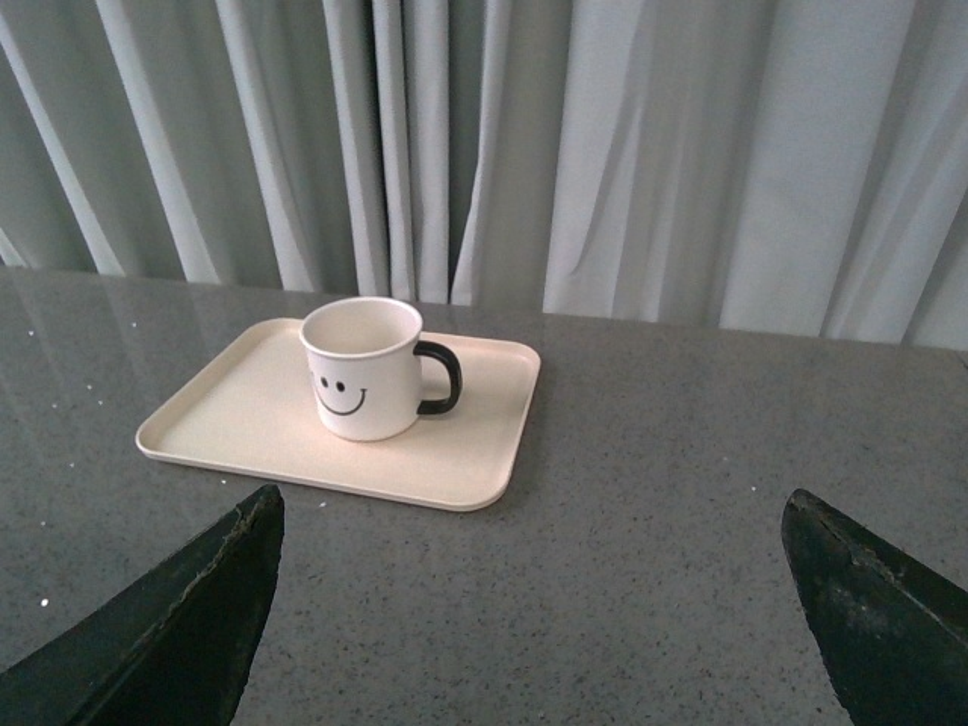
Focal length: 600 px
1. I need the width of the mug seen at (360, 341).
roughly 10.8cm
